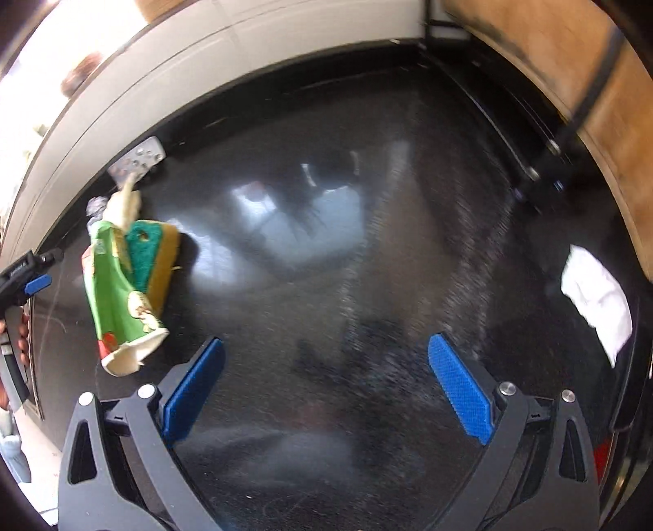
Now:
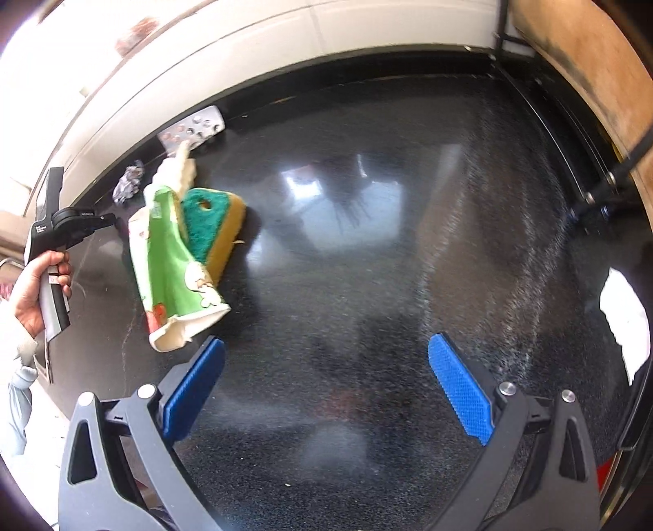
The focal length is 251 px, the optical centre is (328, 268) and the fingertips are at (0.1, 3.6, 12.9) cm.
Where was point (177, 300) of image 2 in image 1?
[125, 327]
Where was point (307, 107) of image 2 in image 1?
[240, 125]
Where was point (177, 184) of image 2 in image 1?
[121, 218]
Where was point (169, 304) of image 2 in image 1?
[119, 332]
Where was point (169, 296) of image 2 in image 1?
[118, 325]
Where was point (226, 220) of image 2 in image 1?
[161, 249]
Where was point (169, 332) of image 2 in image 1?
[122, 357]
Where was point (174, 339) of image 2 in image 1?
[127, 363]
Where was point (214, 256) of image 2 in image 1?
[153, 284]
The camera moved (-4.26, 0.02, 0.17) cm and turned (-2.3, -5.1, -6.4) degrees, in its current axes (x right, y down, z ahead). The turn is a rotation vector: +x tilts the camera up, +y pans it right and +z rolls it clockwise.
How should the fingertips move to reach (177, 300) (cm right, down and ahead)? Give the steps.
Same point in image 1: (125, 327)
Lens distortion: too large to triangulate
Estimated depth ≈ 16.8 cm
Right of the camera ≈ -11.7 cm
Down from the camera ≈ 2.4 cm
Offset = (right, down, depth) − fingertips = (-11.7, 2.4, 16.8) − (0.1, 3.6, 12.9) = (-11.8, -1.2, 3.9) cm
Between the fingers? no
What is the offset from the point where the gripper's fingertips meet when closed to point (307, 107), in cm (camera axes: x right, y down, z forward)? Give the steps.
Same point in image 1: (240, 125)
Lens distortion: too large to triangulate
Estimated depth ≈ 25.1 cm
Right of the camera ≈ -2.5 cm
Down from the camera ≈ -19.1 cm
Offset = (right, down, depth) − fingertips = (-2.5, -19.1, 25.1) − (0.1, 3.6, 12.9) = (-2.6, -22.7, 12.2) cm
Between the fingers? no
